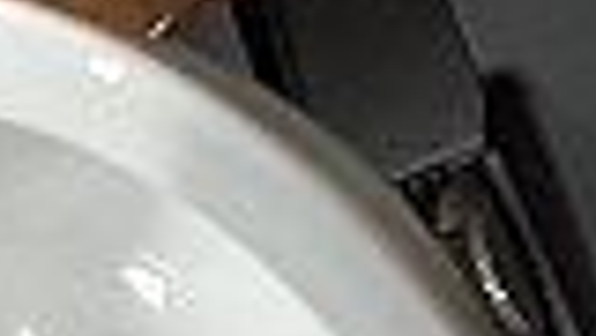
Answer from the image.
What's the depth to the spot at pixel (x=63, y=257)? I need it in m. 0.163 metres.
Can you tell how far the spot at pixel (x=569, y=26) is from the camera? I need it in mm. 421 millimetres.
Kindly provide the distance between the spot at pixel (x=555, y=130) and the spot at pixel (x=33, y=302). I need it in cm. 34.9 centimetres.
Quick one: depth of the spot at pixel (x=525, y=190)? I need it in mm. 415 millimetres.
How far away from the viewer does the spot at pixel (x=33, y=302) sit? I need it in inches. 6.5 inches.
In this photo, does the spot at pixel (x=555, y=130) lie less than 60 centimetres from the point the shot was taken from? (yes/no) Yes.
